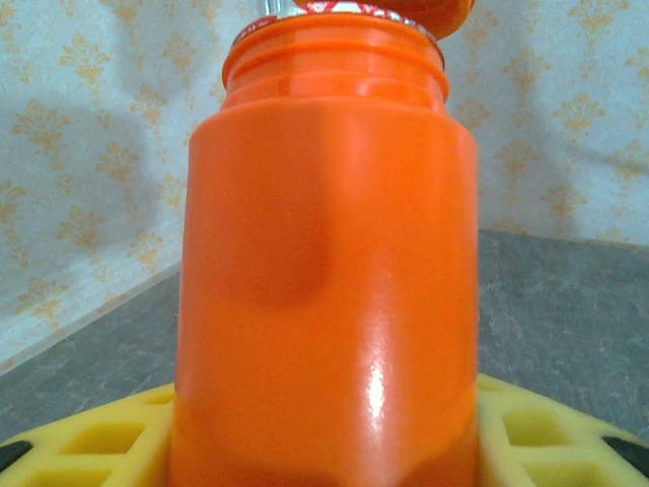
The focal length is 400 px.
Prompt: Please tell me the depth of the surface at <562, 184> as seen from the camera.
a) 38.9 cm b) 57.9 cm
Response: b)

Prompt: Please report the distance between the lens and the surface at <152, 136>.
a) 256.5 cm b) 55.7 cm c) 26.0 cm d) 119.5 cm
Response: b)

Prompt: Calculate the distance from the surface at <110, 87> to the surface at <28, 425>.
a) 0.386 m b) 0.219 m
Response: a)

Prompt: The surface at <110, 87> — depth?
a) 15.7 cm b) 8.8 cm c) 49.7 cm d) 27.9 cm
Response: c)

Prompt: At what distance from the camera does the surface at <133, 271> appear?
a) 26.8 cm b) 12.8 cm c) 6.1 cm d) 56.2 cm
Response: d)

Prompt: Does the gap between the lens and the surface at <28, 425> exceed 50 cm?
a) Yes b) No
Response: b)

